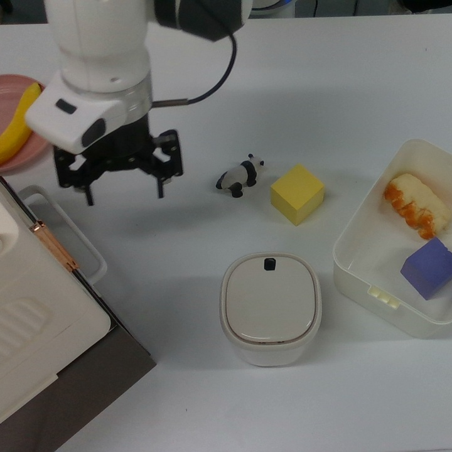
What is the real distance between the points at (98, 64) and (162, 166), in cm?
21.3
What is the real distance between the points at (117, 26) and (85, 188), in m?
0.264
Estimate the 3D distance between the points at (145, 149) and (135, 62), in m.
0.146
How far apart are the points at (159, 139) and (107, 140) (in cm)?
8.2
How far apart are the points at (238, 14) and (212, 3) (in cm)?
3.2
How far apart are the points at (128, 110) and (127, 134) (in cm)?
4.0
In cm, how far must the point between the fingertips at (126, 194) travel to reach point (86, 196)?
5.0
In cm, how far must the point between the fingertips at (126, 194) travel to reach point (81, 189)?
6.0
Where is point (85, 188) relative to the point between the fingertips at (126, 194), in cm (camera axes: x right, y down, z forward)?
-3.5, -0.5, -5.0
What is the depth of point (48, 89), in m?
0.545
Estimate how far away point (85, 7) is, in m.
0.458
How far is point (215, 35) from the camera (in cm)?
57.0
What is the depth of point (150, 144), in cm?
65.7
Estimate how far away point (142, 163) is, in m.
0.669
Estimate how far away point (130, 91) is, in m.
0.545
